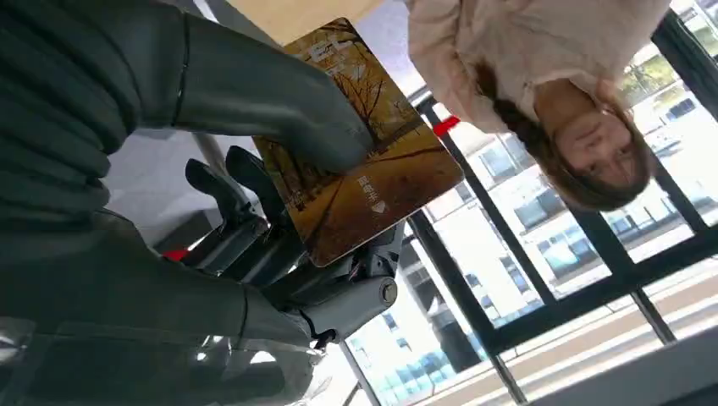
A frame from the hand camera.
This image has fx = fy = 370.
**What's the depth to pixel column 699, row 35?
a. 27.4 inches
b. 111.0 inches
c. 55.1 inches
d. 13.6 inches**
b. 111.0 inches

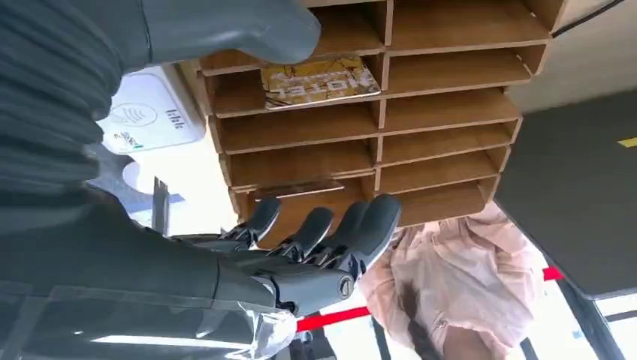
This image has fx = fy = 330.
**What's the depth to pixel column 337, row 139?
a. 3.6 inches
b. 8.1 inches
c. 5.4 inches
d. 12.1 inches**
b. 8.1 inches

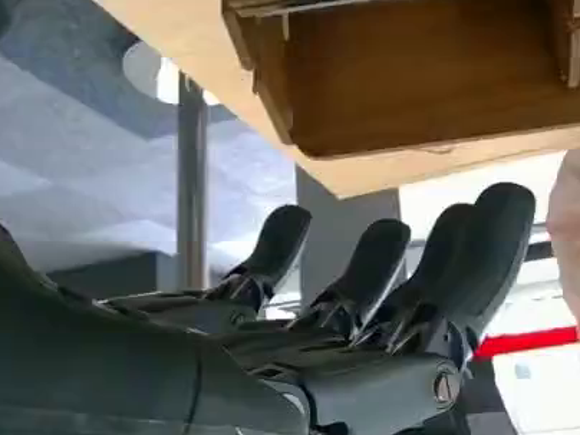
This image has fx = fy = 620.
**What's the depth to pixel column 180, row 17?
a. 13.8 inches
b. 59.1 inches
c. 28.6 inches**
a. 13.8 inches

